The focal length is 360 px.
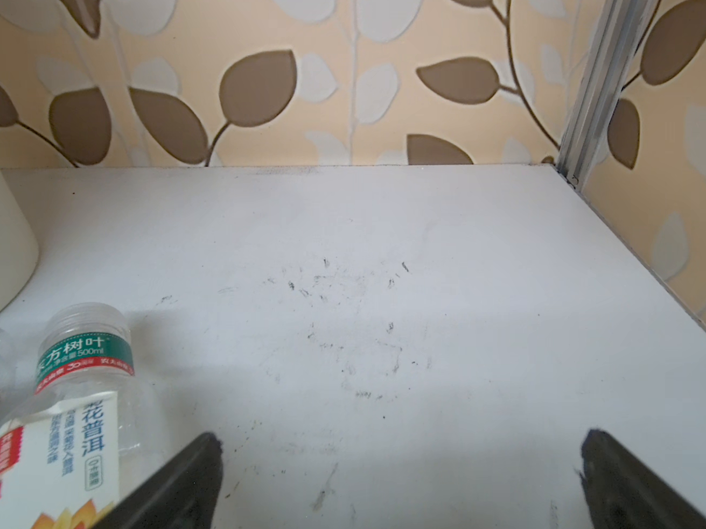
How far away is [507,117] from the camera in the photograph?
0.457 m

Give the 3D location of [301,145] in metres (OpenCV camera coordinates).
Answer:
(-0.064, -0.146, 0.480)

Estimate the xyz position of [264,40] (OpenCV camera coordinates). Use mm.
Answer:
(-97, -237, 415)

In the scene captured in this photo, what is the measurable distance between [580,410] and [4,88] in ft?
2.124

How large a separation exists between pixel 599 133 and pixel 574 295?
278 mm

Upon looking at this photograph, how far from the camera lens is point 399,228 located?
0.370 m

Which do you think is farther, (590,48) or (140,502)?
(590,48)

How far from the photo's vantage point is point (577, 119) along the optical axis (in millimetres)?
448

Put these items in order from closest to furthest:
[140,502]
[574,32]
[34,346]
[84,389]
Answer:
[140,502], [84,389], [34,346], [574,32]

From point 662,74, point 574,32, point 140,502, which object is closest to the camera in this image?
point 140,502

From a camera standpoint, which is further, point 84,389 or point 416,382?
point 416,382

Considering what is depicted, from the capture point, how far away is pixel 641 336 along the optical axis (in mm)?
257

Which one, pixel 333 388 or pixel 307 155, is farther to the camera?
pixel 307 155

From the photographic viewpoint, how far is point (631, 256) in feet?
1.079

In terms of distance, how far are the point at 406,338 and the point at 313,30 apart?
0.340m

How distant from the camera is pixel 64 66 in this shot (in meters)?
0.440

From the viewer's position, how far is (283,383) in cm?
24.7

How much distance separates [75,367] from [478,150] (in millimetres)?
461

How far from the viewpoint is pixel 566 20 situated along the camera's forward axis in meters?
0.393

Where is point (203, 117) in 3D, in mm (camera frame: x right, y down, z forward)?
(-179, -170, 465)

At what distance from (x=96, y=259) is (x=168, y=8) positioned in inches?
10.09

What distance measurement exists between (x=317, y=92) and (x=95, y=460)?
399mm

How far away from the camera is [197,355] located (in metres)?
0.265
